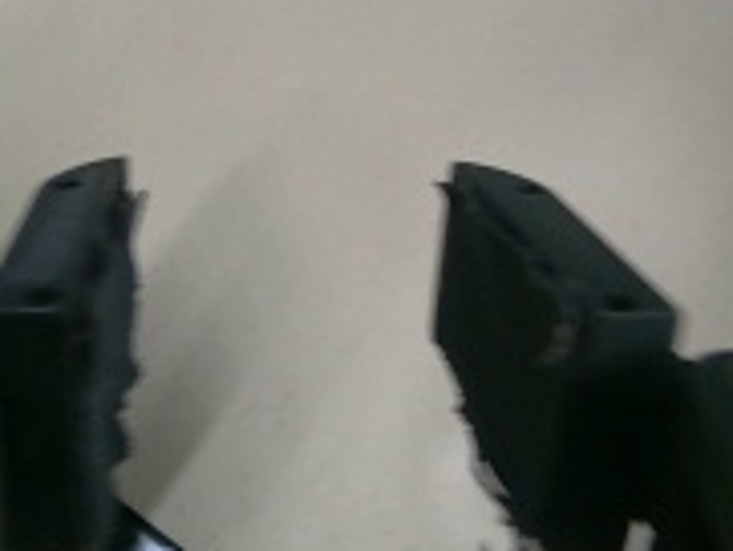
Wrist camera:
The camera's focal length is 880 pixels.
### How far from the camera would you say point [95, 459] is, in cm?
Roughly 7.9cm from the viewpoint.

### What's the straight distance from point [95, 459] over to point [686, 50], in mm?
roughly 194mm

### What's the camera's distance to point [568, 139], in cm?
Close to 20.1cm.

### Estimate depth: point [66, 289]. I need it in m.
Its depth is about 0.074m.

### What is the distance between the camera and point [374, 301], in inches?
It's 6.5in away.

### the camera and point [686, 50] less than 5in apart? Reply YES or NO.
NO

